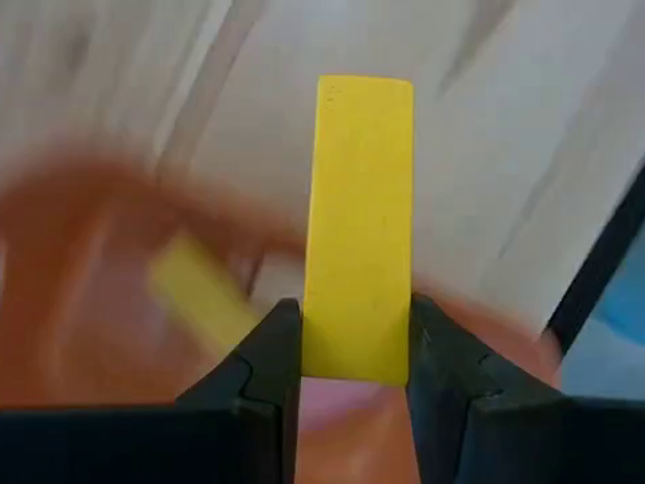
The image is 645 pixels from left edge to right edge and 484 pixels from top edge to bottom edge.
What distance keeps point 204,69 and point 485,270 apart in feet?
0.59

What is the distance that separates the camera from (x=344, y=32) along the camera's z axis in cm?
20.5

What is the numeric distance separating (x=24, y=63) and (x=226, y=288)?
132mm

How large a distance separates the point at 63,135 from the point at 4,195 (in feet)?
0.12

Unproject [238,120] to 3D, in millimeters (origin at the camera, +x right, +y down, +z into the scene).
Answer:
(-40, -57, 203)

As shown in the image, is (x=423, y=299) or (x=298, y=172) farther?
(x=298, y=172)

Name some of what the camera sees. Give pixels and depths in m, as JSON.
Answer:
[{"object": "long yellow block", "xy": [358, 227], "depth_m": 0.097}]

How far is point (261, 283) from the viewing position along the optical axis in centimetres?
22.0

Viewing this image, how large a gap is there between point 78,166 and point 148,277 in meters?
0.06

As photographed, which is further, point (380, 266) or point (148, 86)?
point (148, 86)

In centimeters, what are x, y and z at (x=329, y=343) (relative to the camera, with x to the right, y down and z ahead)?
(0.1, 2.1, 9.1)

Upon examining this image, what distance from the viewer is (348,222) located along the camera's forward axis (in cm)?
9.7

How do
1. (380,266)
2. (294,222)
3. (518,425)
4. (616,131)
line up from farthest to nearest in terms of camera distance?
(616,131), (294,222), (380,266), (518,425)

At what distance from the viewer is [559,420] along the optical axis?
0.04m

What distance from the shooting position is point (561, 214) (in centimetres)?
25.0

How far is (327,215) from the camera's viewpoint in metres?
0.10

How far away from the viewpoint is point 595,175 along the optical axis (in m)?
0.25

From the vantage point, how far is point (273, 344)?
0.08 metres
